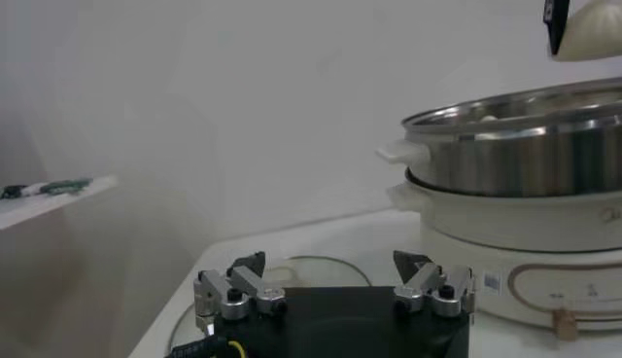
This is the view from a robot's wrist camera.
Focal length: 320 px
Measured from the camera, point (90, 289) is 0.80 meters away.
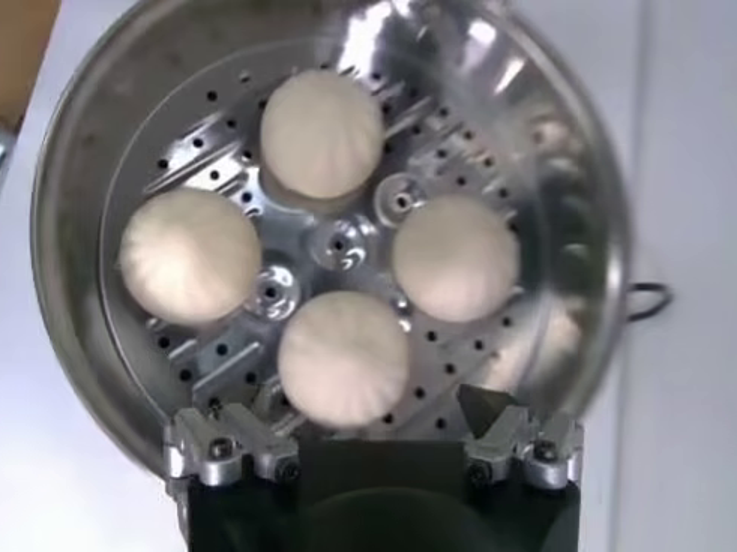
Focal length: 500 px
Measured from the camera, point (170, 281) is 0.25 meters away.
